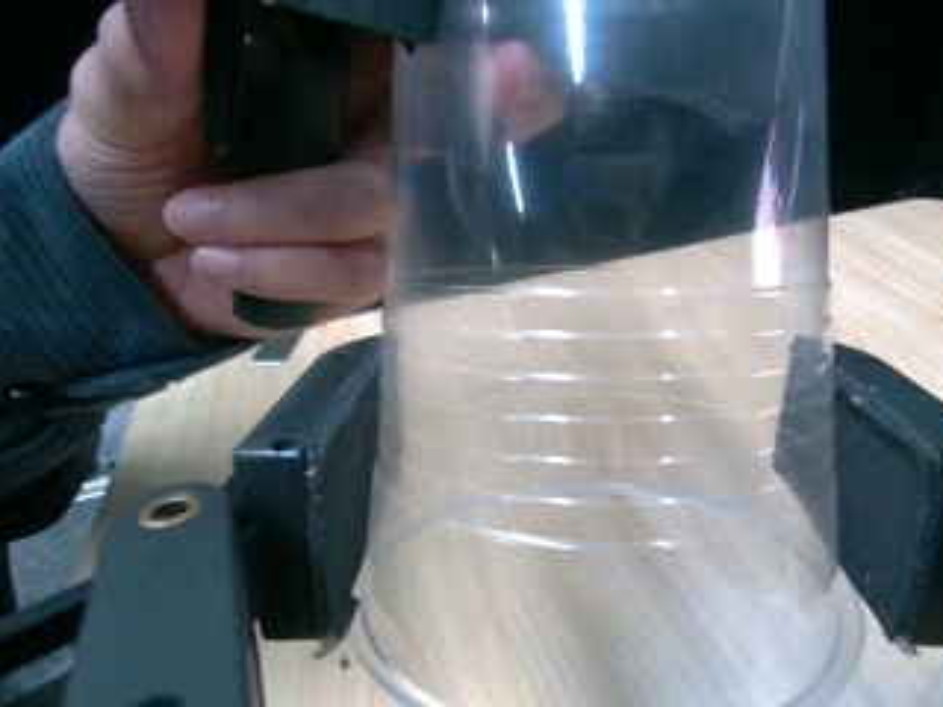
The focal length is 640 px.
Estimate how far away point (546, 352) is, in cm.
6.9
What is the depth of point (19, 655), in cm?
6.3
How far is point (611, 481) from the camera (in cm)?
6.8
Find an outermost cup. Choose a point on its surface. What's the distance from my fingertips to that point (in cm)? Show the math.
Where the fingertips would meet: at (577, 390), depth ≈ 11.2 cm
Outermost cup: at (599, 570), depth ≈ 6.8 cm
Ahead = object depth − fingertip depth = 6.8 − 11.2 = -4.4 cm
Right of the fingertips ≈ -0.1 cm
Down from the fingertips ≈ 1.7 cm
Straight-line distance = √(ahead² + right² + down²) = √((-4.4)² + (-0.1)² + 1.7²) = 4.7 cm
